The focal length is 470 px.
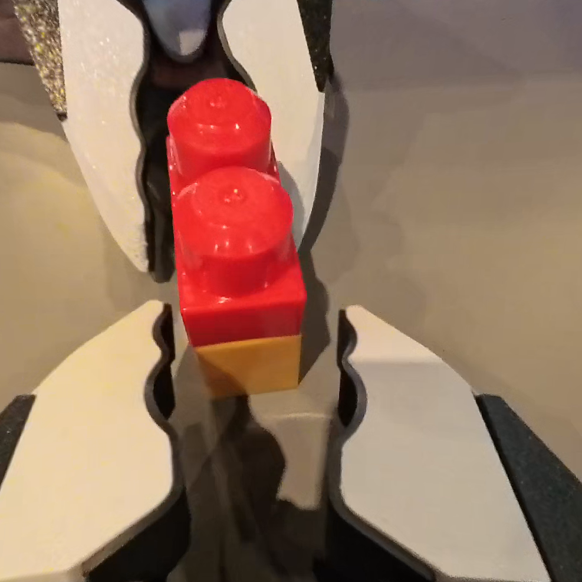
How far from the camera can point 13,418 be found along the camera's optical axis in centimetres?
8.0

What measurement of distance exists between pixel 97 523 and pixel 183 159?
0.298 ft

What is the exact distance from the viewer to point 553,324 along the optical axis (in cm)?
18.1

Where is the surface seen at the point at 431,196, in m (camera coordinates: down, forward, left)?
(-0.038, 0.216, -0.060)

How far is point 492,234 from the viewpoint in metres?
0.204

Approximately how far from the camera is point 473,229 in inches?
8.11

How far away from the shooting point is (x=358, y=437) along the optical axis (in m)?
0.080

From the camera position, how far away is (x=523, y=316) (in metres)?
0.183

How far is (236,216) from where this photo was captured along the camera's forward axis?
104 millimetres

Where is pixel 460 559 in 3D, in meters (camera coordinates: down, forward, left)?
(0.036, 0.061, -0.022)

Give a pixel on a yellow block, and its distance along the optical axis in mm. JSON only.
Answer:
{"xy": [248, 362], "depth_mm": 138}

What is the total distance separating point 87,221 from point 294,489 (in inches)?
5.58

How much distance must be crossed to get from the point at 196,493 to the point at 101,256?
10.6 centimetres

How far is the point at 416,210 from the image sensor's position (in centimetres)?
21.1
